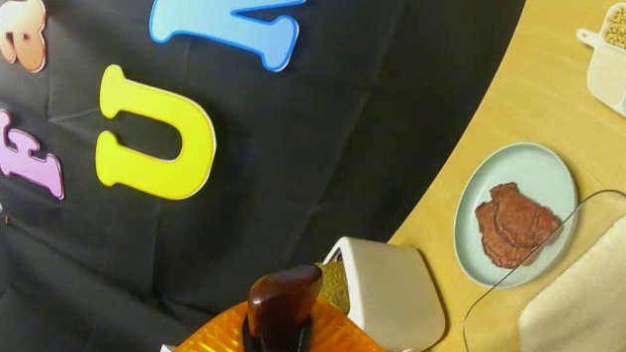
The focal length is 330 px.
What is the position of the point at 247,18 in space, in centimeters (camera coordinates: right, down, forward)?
(-10.5, -30.9, 48.2)

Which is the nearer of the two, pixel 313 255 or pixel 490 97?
pixel 490 97

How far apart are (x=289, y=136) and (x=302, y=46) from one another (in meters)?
0.193

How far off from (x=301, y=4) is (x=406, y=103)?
273 millimetres

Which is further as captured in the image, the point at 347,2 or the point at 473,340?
the point at 347,2

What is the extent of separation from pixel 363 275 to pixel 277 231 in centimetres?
32.7

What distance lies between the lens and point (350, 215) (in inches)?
27.01

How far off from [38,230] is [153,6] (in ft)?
3.002

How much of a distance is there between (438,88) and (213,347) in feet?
1.882

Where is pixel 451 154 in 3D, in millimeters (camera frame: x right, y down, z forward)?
(263, -42, 563)

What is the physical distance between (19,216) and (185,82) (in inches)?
34.96

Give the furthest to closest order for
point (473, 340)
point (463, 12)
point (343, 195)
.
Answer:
point (343, 195) > point (463, 12) > point (473, 340)

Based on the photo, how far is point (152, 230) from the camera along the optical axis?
0.735 m

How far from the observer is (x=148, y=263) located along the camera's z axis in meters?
0.791

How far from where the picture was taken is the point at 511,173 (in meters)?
0.388

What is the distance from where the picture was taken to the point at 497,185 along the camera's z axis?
0.412m

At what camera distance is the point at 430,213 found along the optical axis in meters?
0.580

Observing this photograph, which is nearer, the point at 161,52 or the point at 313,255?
the point at 161,52

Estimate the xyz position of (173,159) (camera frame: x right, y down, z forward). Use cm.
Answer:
(-29.6, -3.8, 63.5)

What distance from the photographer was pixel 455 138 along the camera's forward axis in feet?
1.931

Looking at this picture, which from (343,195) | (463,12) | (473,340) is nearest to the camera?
(473,340)

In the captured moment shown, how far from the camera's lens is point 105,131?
60.5cm

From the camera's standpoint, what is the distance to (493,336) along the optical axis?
1.051 ft
